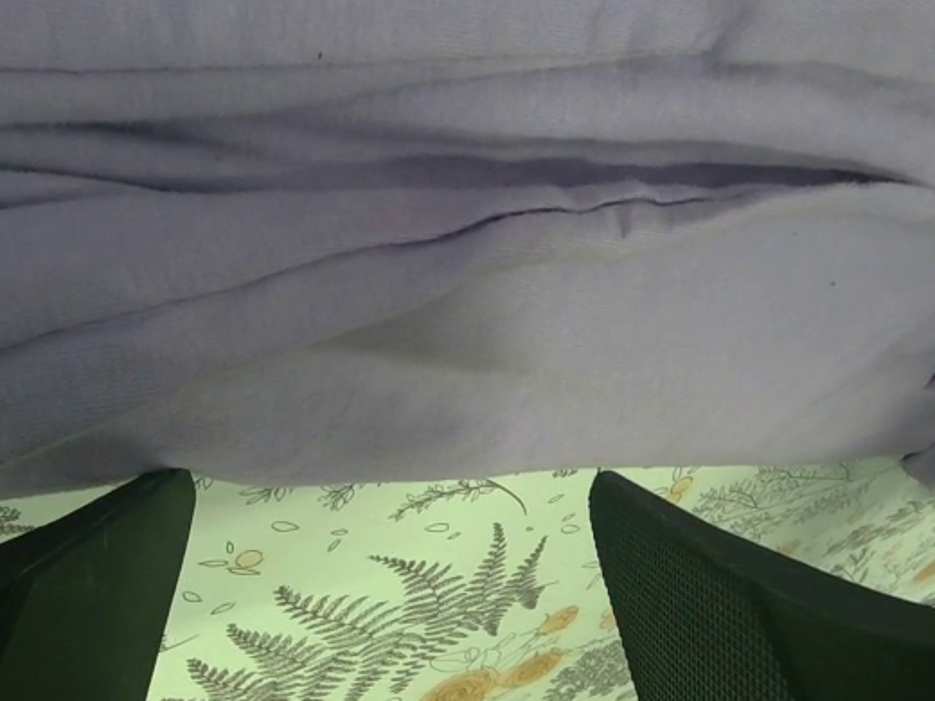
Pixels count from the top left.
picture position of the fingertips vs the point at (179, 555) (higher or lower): higher
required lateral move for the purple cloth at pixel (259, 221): left
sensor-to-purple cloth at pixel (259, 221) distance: 10.4 centimetres
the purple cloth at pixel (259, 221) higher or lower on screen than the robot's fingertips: higher
